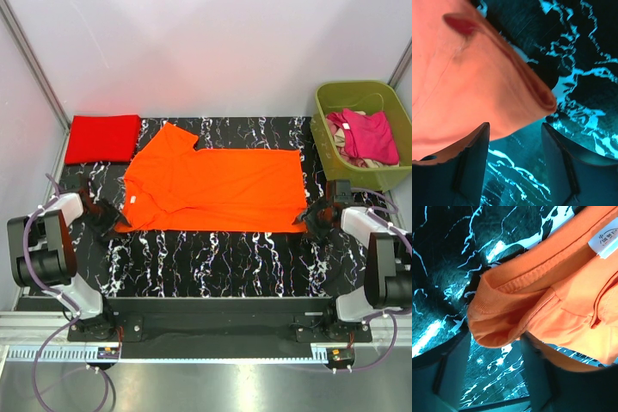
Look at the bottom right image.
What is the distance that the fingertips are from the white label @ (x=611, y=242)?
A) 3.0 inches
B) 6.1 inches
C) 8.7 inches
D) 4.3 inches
D)
